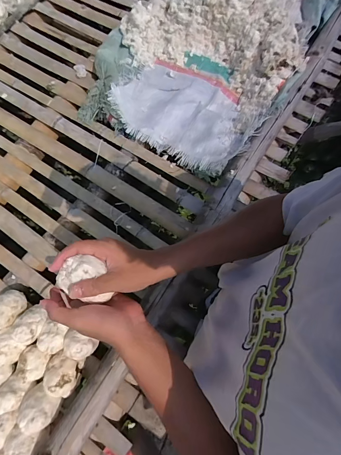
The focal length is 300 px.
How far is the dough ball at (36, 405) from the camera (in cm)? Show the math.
Edge pixels: (57, 397), (25, 434)
Actual span ≈ 9.1 cm
Span in the image = √((57 - 25)² + (434 - 397)²) = 49 px
Distance = focal length × actual span / span in the image = 300 × 9.1 / 49 = 55.7 cm
